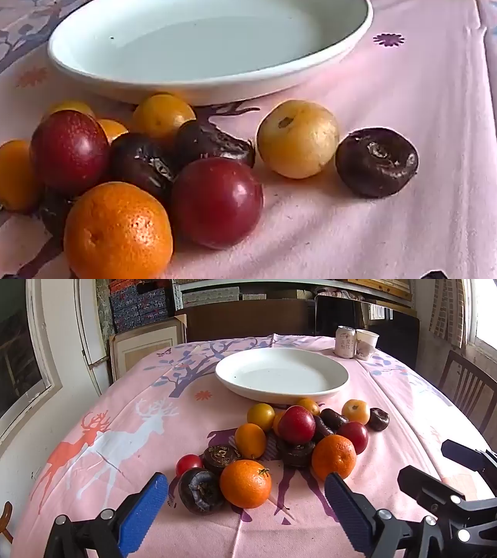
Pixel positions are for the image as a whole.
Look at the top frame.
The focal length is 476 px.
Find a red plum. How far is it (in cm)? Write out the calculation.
Pixel: (218, 200)
Edge pixels: (171, 193), (261, 214)
Span in the image = sqrt((261 - 171)**2 + (214 - 193)**2) = 92 px
Actual span ~ 4.0 cm
Distance from the camera = focal length * actual span / span in the image = 476 * 4.0 / 92 = 20.7 cm
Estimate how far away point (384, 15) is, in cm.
40.2
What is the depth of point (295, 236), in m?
0.214
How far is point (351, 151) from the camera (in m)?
0.229
